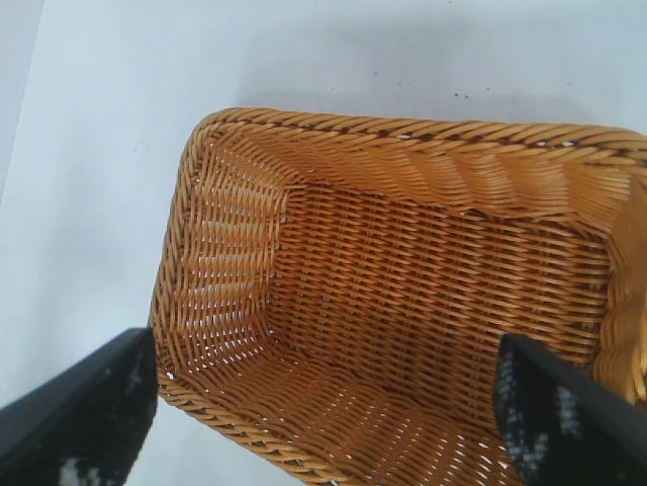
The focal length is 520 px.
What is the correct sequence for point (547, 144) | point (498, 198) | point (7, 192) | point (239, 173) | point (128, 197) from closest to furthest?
1. point (547, 144)
2. point (498, 198)
3. point (239, 173)
4. point (128, 197)
5. point (7, 192)

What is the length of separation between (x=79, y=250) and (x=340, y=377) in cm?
34.3

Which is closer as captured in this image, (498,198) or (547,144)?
(547,144)

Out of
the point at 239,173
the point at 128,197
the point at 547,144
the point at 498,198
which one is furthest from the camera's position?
the point at 128,197

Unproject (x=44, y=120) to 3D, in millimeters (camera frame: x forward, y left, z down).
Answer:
(617, 332, -131)

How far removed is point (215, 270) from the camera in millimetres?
359

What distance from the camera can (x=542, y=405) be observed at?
100 mm

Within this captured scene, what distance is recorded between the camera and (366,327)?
34.3 centimetres

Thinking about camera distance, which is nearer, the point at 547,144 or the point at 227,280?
the point at 547,144

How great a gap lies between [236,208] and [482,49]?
0.632 feet

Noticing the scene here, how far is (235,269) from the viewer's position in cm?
37.2

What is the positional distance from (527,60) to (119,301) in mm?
404

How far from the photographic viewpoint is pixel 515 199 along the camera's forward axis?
28.2 centimetres

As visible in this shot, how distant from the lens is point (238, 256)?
373 mm

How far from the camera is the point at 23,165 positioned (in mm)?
631

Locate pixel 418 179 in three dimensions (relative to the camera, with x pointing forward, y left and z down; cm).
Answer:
(29.8, -5.3, -3.0)

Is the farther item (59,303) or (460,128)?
(59,303)

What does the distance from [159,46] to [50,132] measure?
19.5 centimetres

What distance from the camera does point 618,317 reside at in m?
0.257

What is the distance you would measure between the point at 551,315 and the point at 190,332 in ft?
0.736

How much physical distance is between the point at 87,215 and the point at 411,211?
1.214 ft

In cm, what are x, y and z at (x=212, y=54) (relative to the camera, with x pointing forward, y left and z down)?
(47.0, 10.3, -16.0)

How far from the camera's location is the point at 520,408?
10.9cm
